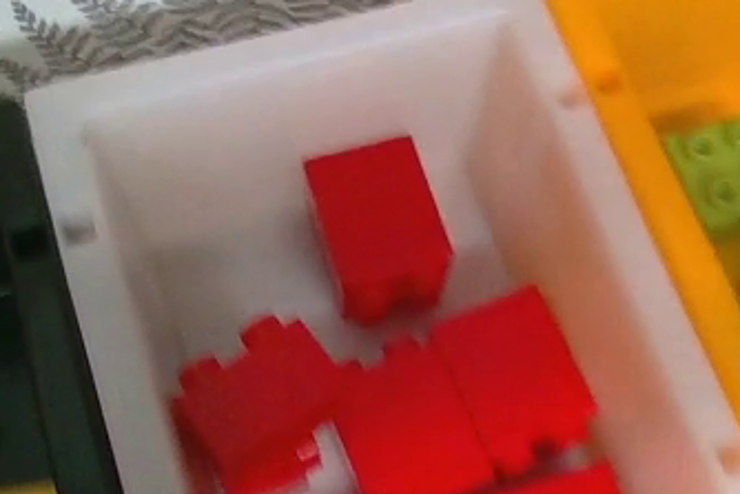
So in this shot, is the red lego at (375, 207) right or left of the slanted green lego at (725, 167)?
left
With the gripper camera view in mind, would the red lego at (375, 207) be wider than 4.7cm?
no
